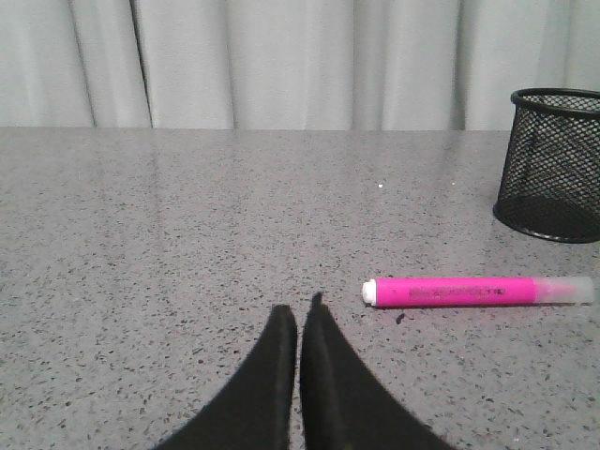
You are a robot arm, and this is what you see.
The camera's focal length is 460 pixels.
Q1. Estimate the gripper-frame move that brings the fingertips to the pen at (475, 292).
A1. 101 millimetres right, 65 millimetres down, 130 millimetres forward

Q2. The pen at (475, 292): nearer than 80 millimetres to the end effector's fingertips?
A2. no

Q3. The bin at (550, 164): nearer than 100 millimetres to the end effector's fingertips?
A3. no

